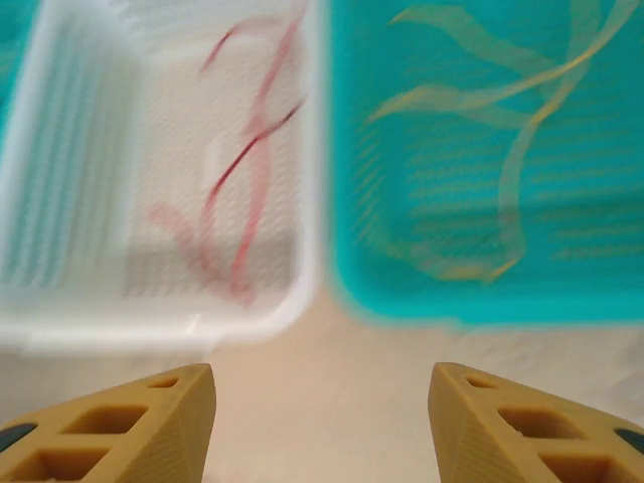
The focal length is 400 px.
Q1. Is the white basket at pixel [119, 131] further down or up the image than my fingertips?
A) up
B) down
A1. A

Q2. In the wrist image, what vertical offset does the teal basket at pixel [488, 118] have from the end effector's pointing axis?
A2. up: 1.4 centimetres

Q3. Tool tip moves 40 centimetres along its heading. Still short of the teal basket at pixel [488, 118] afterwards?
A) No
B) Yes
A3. A

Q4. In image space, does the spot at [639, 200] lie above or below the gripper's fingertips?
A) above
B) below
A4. A

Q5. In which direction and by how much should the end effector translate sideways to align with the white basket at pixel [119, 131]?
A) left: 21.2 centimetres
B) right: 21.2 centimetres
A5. A

